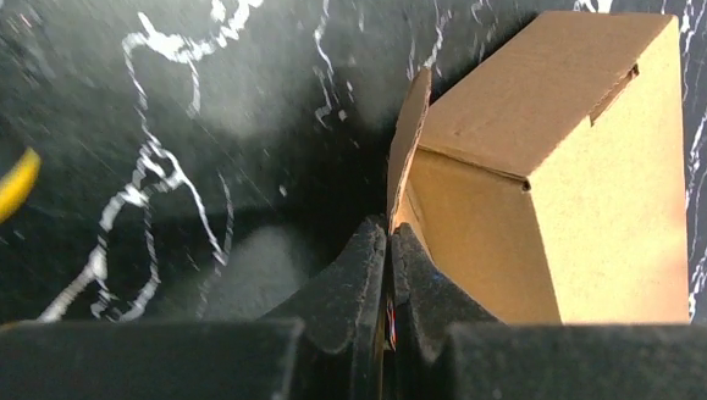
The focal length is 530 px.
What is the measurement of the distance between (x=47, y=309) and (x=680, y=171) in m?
0.21

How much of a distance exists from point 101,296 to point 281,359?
12.0 cm

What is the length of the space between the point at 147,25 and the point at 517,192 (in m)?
0.10

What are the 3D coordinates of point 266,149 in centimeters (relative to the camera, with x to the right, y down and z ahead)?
(-2.5, -1.5, 15.4)

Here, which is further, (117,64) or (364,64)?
(364,64)

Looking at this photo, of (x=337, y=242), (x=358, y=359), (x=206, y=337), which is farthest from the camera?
(x=337, y=242)

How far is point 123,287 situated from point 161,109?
48 mm

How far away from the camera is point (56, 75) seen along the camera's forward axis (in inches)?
4.71

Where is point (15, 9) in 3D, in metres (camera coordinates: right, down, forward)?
(-0.070, -0.040, 0.112)

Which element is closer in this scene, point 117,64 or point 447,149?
point 117,64

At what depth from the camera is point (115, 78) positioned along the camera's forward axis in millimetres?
126

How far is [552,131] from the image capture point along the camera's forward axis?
140 mm

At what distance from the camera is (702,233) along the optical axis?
0.38 metres

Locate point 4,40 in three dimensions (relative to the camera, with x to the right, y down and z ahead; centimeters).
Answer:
(-7.2, -3.3, 11.2)

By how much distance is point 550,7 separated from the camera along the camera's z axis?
0.672ft

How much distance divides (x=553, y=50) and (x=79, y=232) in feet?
0.50

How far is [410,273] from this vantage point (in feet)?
0.34

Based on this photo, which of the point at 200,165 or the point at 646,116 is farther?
the point at 646,116

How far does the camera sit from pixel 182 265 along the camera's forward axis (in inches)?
5.92

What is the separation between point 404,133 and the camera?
6.06 inches

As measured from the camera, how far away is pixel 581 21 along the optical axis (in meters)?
0.18

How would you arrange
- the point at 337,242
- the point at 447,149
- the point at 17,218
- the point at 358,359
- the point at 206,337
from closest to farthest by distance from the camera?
the point at 206,337
the point at 358,359
the point at 17,218
the point at 447,149
the point at 337,242

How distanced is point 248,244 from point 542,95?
99 millimetres
